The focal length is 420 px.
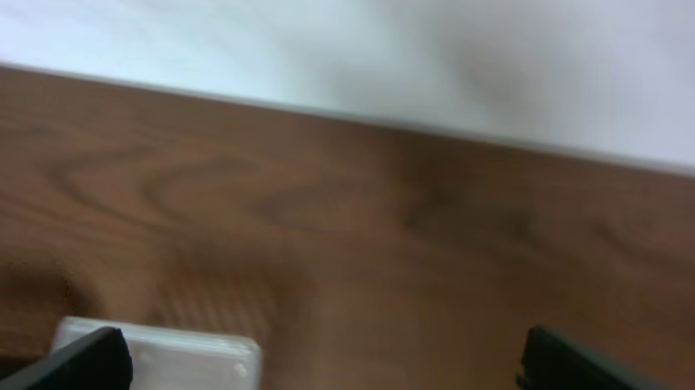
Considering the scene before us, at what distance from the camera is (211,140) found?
1.312 ft

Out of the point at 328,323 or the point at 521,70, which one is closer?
the point at 521,70

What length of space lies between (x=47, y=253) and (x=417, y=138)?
35.7 cm

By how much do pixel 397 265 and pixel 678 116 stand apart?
25.5 cm

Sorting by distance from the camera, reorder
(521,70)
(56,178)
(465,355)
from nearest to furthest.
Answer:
1. (521,70)
2. (465,355)
3. (56,178)

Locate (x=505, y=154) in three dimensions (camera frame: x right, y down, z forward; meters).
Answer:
(0.153, -0.039, 0.419)

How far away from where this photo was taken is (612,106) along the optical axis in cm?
35.1

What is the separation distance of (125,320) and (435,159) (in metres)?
0.313

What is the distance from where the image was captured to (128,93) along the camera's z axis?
0.411m

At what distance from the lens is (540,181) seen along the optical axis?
41.0 cm

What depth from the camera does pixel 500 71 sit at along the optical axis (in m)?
0.328

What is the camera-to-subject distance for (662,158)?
0.410 metres

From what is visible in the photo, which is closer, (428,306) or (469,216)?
(428,306)

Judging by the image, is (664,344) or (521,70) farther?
(664,344)

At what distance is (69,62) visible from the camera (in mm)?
395

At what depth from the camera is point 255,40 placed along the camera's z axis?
0.335 m

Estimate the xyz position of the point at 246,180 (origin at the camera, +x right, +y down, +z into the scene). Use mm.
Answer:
(-95, -14, 388)

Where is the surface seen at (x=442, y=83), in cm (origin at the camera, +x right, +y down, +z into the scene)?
(7.7, -9.1, 34.9)

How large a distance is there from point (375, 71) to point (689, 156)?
0.303 meters

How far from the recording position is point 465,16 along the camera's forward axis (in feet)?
0.926

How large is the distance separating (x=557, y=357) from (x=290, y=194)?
12.53 inches

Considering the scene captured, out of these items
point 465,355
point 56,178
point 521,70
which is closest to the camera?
point 521,70

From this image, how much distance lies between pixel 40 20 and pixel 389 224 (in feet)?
1.161
